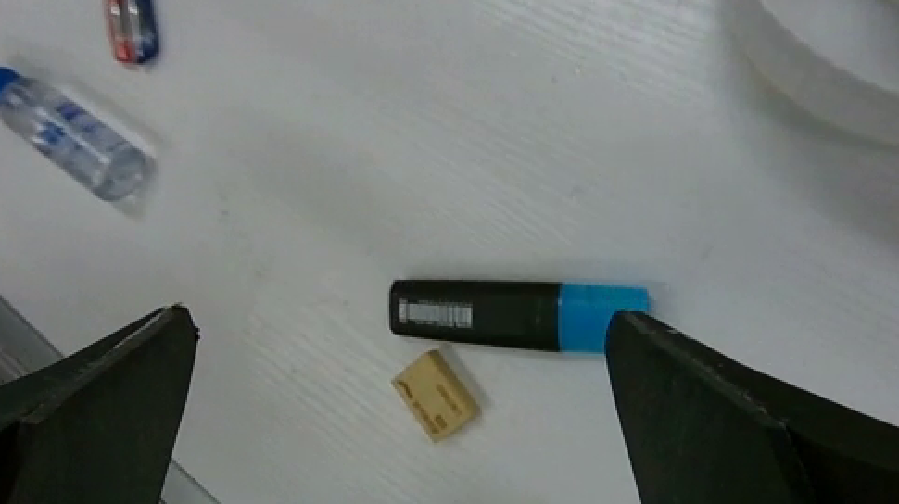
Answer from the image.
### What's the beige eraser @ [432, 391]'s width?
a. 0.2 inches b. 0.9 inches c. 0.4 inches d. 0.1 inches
b

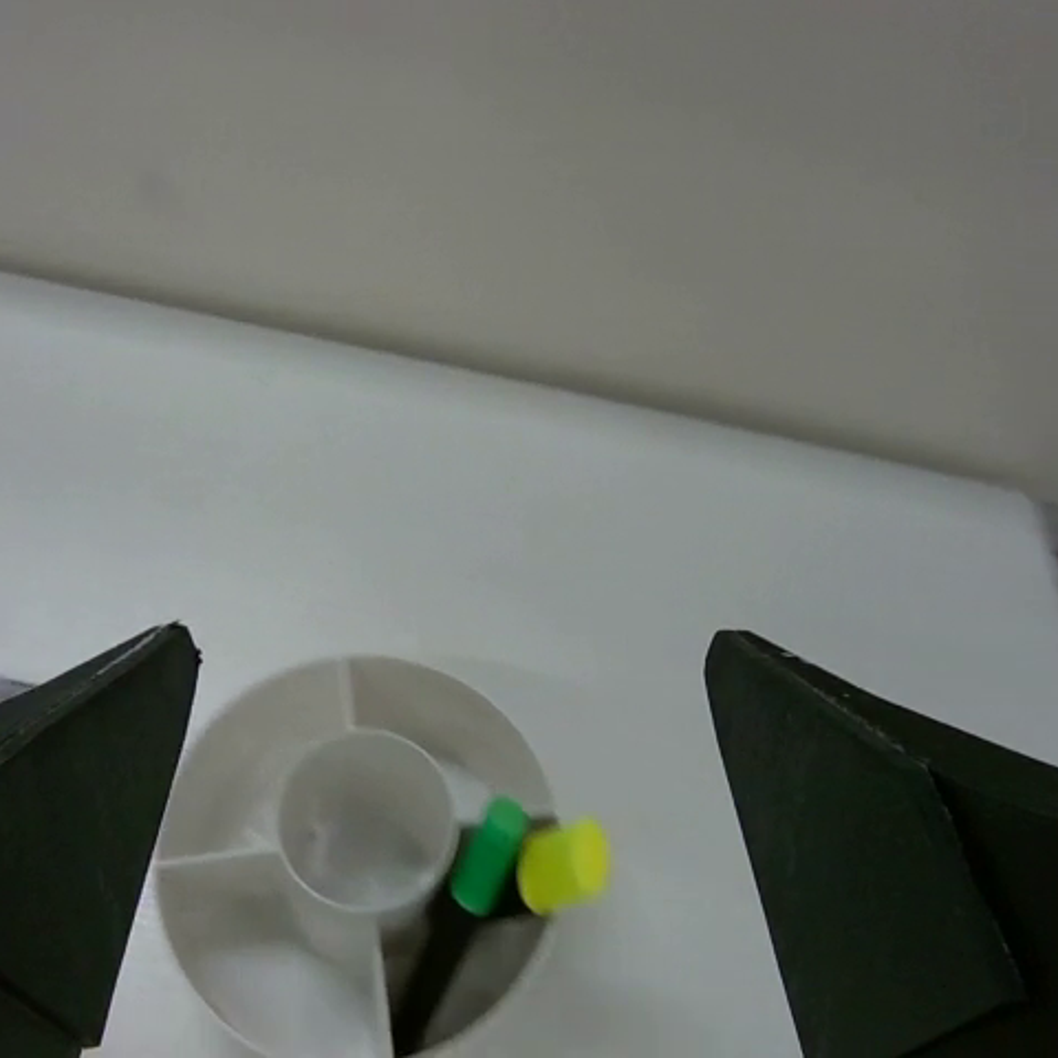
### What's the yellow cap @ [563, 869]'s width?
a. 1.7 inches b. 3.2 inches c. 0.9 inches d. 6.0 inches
c

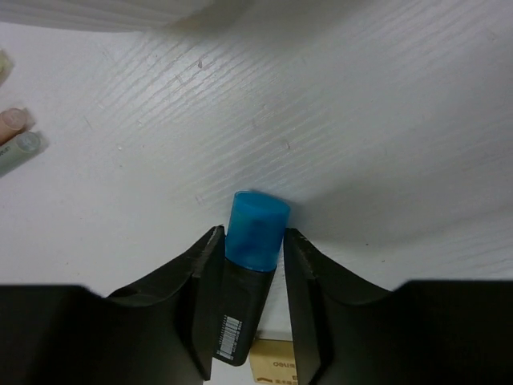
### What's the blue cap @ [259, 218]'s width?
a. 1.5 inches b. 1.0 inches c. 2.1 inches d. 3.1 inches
b

